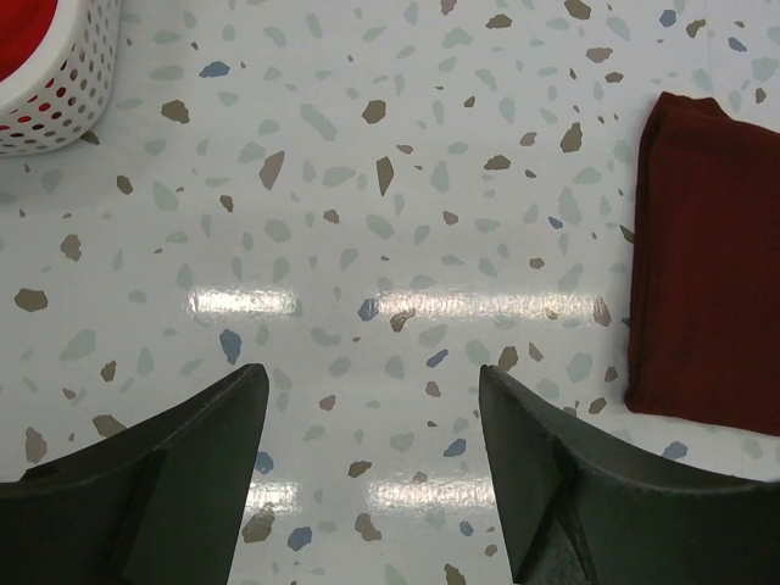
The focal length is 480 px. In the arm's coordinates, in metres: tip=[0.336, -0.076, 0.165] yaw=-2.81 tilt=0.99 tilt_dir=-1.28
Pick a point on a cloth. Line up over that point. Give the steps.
Cloth: pixel (705, 285)
Going straight down, the gripper lands at: (366, 371)
Error right in the picture ≈ 0.231 m
Error up in the picture ≈ 0.056 m
Picture right, in the arm's axes = (cos(yaw), sin(yaw)) = (cos(-2.81), sin(-2.81)) = (-0.946, -0.326)
Picture up, in the arm's axes = (-sin(yaw), cos(yaw)) = (0.326, -0.946)
Move = error right · picture right + error up · picture up = 0.231 · (-0.946, -0.326) + 0.056 · (0.326, -0.946) = (-0.200, -0.128) m
New position = tip + move = (0.336, -0.076) + (-0.200, -0.128) = (0.136, -0.204) m
Length of the move = √((-0.200)² + (-0.128)²) = 0.237 m
Lined up before the move (within 0.02 m)? 0.237 ≥ 0.02, so no
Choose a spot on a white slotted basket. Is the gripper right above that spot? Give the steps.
White slotted basket: pixel (55, 96)
Going straight down, the gripper lands at: (366, 371)
Error right in the picture ≈ -0.166 m
Error up in the picture ≈ 0.144 m
Picture right, in the arm's axes = (cos(yaw), sin(yaw)) = (cos(-2.81), sin(-2.81)) = (-0.946, -0.326)
Picture up, in the arm's axes = (-sin(yaw), cos(yaw)) = (0.326, -0.946)
Move = error right · picture right + error up · picture up = -0.166 · (-0.946, -0.326) + 0.144 · (0.326, -0.946) = (0.204, -0.082) m
New position = tip + move = (0.336, -0.076) + (0.204, -0.082) = (0.540, -0.158) m
Length of the move = √(0.204² + (-0.082)²) = 0.220 m
Lined up (within 0.02 m)? 0.220 ≥ 0.02, so no
